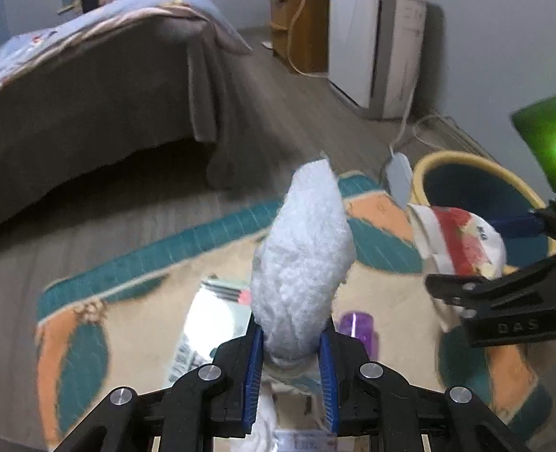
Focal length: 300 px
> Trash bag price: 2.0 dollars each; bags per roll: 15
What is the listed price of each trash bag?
Each trash bag costs 2.0 dollars.
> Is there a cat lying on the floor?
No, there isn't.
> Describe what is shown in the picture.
A black gripper holds a crumpled white item above a patterned rug with scattered objects, while another gripper holds a red and white item near a round container.
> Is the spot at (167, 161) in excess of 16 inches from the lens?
yes
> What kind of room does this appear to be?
A bedroom
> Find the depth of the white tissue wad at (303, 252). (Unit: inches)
4.8
